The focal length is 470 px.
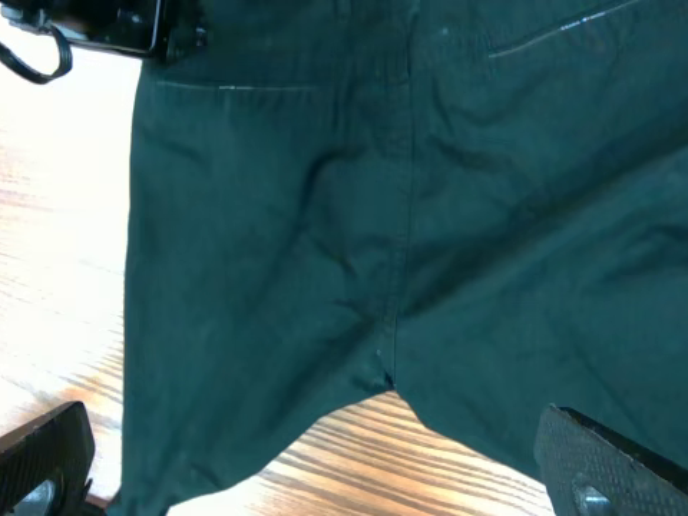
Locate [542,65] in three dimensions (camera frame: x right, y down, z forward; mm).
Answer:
(127, -123, 301)

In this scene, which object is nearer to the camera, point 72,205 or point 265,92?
point 265,92

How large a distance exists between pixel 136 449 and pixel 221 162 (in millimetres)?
228

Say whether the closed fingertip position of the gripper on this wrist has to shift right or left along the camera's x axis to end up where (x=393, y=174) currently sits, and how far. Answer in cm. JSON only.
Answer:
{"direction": "right", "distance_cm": 3.8}

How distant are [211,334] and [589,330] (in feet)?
0.859

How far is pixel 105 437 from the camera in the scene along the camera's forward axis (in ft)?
1.376

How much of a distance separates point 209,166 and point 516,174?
8.75 inches

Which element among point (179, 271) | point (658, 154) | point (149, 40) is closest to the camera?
point (149, 40)

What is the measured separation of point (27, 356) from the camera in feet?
1.396

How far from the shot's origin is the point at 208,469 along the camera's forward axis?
1.089 ft

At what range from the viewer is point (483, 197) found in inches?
12.27

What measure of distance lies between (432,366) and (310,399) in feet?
0.286

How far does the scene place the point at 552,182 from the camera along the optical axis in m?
0.302

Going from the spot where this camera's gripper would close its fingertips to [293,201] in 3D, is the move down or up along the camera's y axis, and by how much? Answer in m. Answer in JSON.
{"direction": "up", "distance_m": 0.076}

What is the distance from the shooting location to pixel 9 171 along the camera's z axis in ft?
1.328

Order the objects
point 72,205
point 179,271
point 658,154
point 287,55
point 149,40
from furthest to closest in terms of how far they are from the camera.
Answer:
point 72,205 → point 179,271 → point 287,55 → point 658,154 → point 149,40

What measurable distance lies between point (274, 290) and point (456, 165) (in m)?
0.153

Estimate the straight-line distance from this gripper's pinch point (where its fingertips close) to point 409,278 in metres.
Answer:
0.232

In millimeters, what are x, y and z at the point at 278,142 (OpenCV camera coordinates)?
(-48, -85, 341)

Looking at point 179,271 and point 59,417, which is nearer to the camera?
point 59,417

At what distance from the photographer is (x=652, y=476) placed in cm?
6.7

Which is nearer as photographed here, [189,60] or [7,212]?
[189,60]

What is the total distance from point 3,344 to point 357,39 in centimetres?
42.5

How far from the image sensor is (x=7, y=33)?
38.7cm

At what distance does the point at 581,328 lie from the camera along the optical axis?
0.310m

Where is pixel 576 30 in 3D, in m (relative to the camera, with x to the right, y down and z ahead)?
(0.147, -0.144, 0.297)

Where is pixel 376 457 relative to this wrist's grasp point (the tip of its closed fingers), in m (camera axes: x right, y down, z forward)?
(0.030, 0.124, 0.275)
